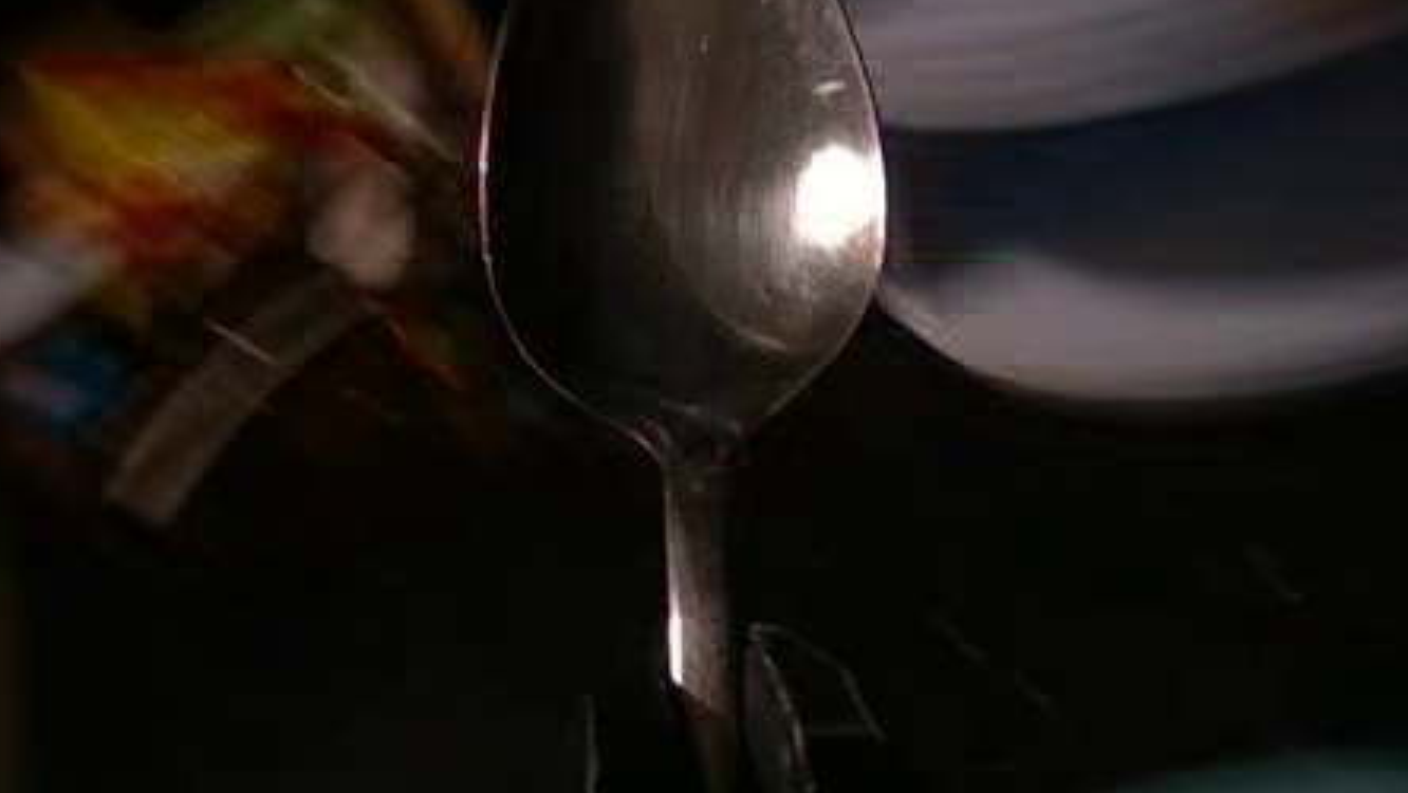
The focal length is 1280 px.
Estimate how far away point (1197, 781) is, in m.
0.27
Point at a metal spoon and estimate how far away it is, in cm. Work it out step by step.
Position in the image: (680, 137)
Endpoints: (518, 339), (845, 339)
Size in pixels = 845 - 518 = 327 px
Physical size ≈ 3.3 cm
Distance = focal length × physical size / size in pixels = 1280 × 3.3 / 327 = 12.9 cm
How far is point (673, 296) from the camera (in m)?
0.13
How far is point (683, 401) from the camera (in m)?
0.13
